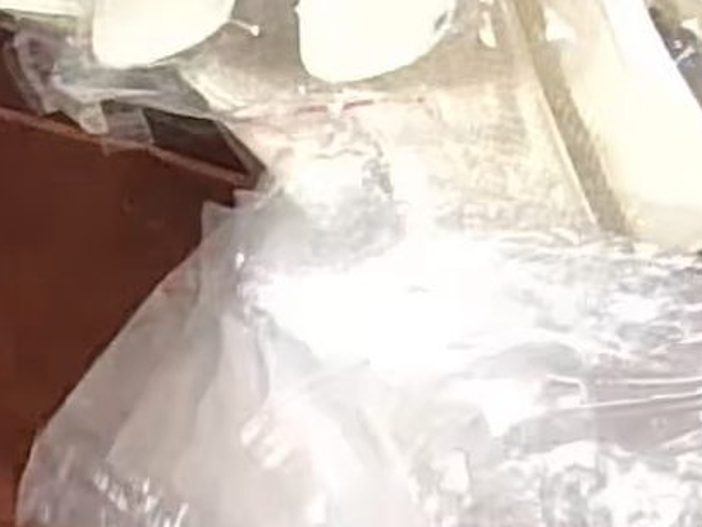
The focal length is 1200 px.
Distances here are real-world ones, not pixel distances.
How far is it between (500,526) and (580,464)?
45 mm

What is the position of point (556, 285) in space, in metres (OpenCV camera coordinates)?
(0.093, 0.009, 0.547)

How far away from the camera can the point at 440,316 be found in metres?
0.545

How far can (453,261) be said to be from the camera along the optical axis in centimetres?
55.7

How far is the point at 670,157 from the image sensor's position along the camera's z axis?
24.29 inches

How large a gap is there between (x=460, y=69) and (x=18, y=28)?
0.987 ft

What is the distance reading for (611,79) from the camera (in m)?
0.630

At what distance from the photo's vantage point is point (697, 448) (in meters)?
0.520

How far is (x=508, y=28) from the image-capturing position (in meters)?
0.613

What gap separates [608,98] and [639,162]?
38mm

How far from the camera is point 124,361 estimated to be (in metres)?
0.521

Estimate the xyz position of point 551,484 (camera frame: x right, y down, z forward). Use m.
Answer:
(0.088, 0.096, 0.539)

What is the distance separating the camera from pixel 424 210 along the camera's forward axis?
576mm

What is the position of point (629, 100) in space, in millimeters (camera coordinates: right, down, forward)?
(147, -86, 627)

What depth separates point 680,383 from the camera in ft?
1.714
